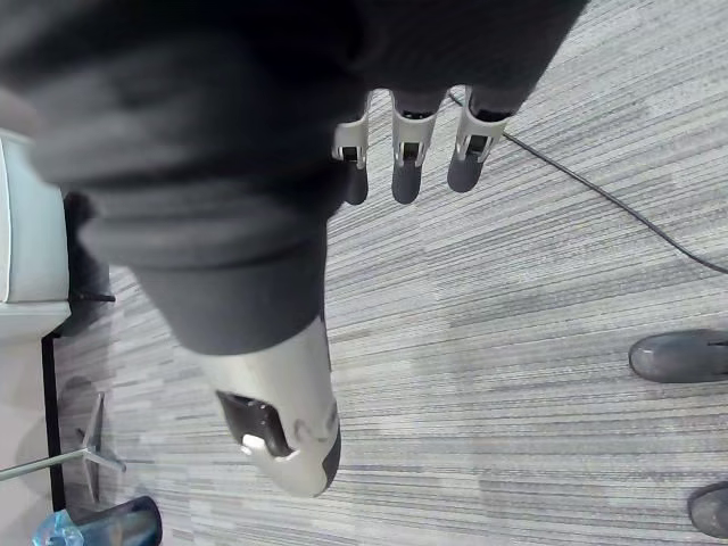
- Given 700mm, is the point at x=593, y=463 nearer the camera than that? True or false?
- True
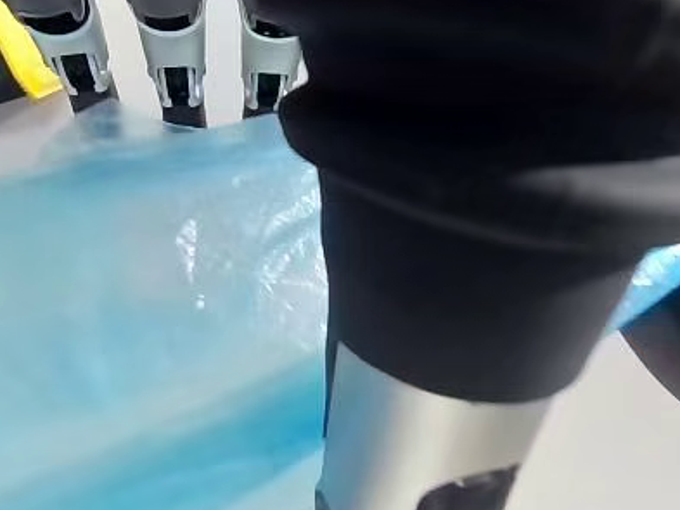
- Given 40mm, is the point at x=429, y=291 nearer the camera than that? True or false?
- False
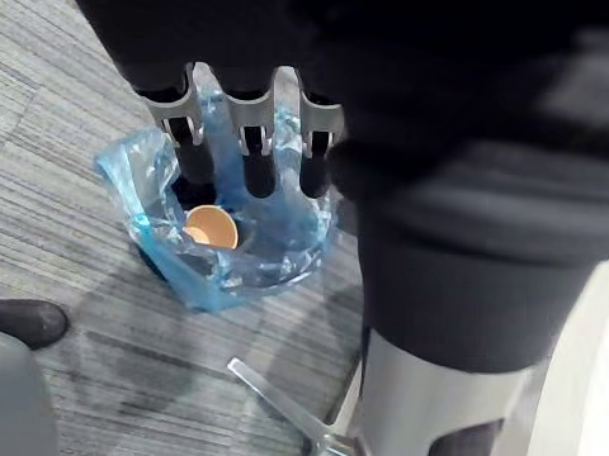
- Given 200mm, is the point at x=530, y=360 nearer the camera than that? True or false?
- True
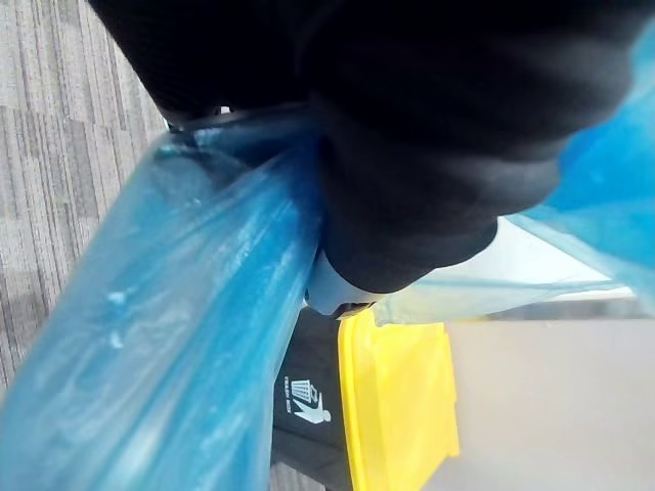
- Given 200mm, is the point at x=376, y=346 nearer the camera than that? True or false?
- False
